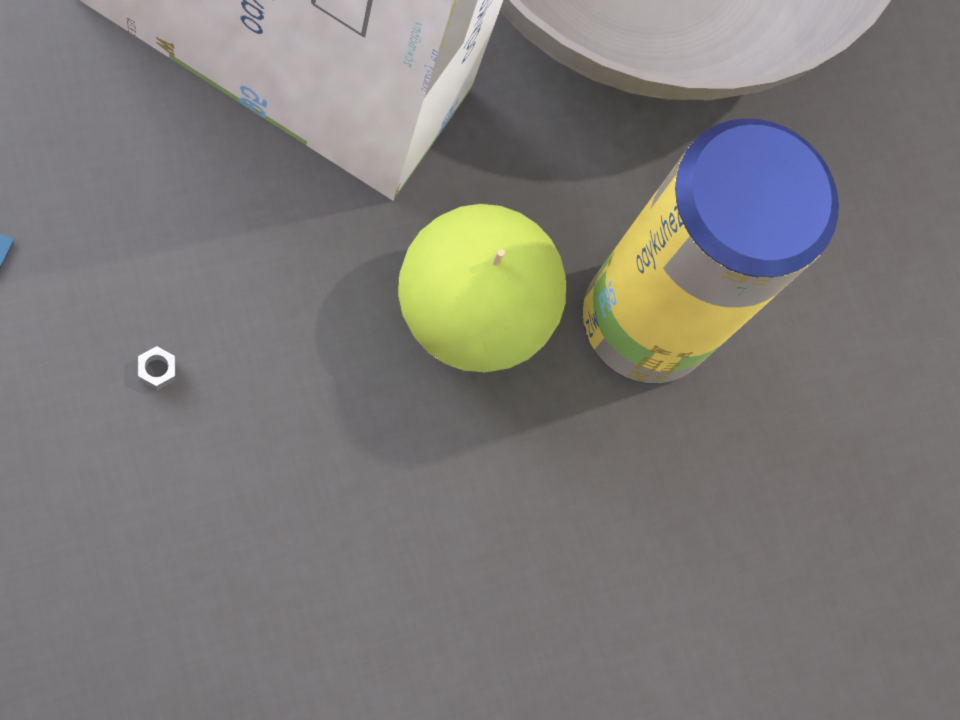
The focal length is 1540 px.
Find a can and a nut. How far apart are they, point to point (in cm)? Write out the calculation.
Can: at (710, 249), depth ≈ 47.0 cm
Nut: at (150, 357), depth ≈ 56.0 cm
Difference across the image ≈ 19.3 cm
Depth difference = 56.0 - 47.0 = 9.0 cm
Distance = sqrt(difference across the image^2 + depth difference^2) = sqrt(19.3^2 + 9.0^2) = 21.3 cm
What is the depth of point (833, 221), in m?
0.479
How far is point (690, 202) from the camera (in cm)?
47.1
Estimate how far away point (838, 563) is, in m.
0.588
